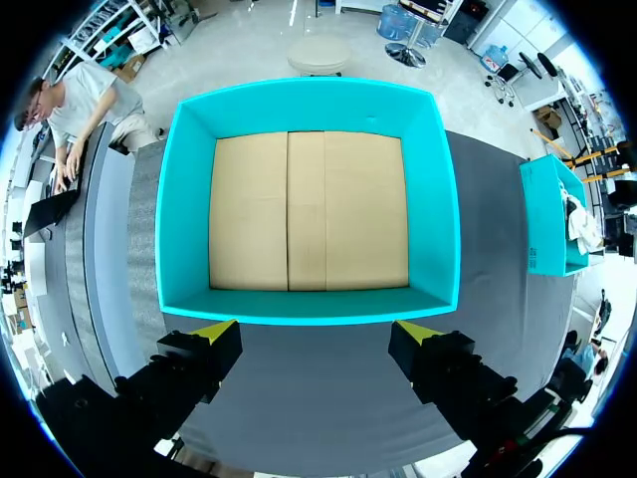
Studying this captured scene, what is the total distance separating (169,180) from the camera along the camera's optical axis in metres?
0.222

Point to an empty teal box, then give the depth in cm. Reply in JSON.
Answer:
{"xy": [184, 218], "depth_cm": 26.6}

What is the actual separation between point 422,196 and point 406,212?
0.061 meters

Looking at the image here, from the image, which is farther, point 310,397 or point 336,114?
point 310,397

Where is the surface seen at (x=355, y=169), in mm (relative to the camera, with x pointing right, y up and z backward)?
(68, 129, -345)

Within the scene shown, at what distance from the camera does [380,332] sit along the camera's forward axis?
1.138 feet

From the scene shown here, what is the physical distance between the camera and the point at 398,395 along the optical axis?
0.346 m

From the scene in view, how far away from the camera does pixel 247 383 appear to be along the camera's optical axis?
34.5 cm

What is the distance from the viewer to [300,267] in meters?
0.343

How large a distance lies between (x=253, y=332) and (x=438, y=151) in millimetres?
412

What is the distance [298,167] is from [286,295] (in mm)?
212

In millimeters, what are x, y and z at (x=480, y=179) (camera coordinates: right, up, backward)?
(365, 144, -349)

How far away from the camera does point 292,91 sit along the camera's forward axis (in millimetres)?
229

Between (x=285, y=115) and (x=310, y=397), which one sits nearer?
(x=285, y=115)

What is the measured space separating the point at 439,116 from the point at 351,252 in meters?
0.254

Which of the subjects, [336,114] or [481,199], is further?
[481,199]

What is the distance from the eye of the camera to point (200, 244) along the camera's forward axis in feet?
1.026

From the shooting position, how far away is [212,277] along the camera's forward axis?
34.1 cm
